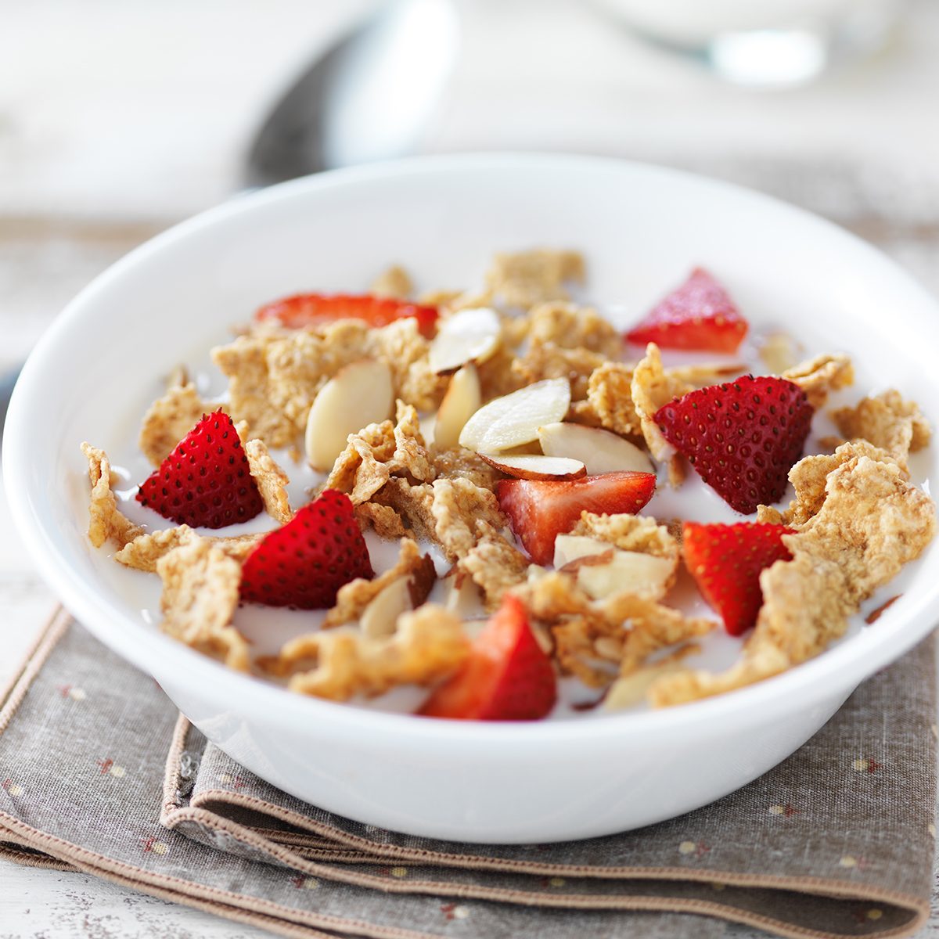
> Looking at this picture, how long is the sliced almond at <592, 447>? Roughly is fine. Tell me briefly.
I'd put the sliced almond at <592, 447> at 2 cm.
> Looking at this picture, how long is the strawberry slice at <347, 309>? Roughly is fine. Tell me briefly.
I'd put the strawberry slice at <347, 309> at 3 cm.
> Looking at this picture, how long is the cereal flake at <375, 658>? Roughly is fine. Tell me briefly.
I'd put the cereal flake at <375, 658> at 3 cm.
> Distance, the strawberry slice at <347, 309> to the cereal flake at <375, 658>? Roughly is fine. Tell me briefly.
Approximately 11 cm.
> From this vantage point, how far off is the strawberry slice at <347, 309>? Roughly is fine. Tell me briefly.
Maybe 35 cm.
